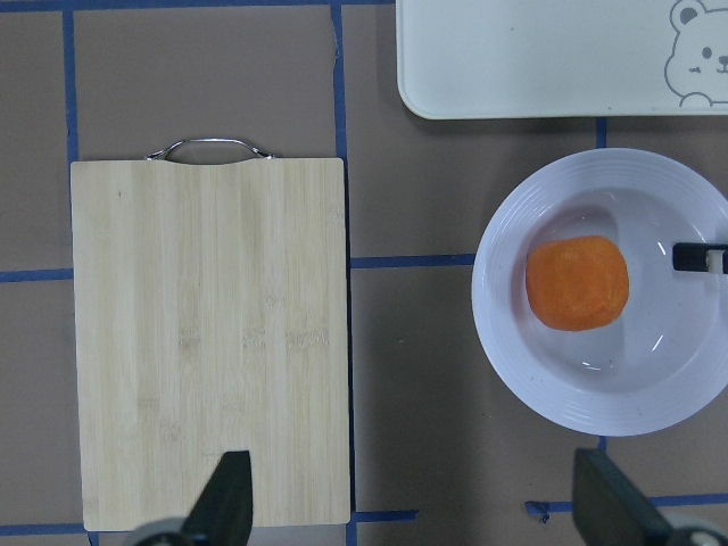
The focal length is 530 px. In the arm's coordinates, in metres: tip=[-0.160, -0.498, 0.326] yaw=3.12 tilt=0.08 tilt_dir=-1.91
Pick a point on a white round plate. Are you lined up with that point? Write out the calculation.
White round plate: pixel (638, 374)
Spot straight below the gripper: (372, 326)
Gap right in the image ≈ 0.249 m
Gap up in the image ≈ -0.049 m
Image right, in the arm's axes = (cos(yaw), sin(yaw)) = (cos(3.12), sin(3.12)) = (-1.000, 0.022)
Image up, in the arm's axes = (-sin(yaw), cos(yaw)) = (-0.022, -1.000)
Move = gap right · image right + gap up · image up = 0.249 · (-1.000, 0.022) + (-0.049) · (-0.022, -1.000) = (-0.248, 0.054) m
New position = tip + move = (-0.160, -0.498) + (-0.248, 0.054) = (-0.408, -0.444) m
Distance to move = √((-0.248)² + 0.054²) = 0.254 m
Lined up (within 0.02 m)? 0.254 ≥ 0.02, so no
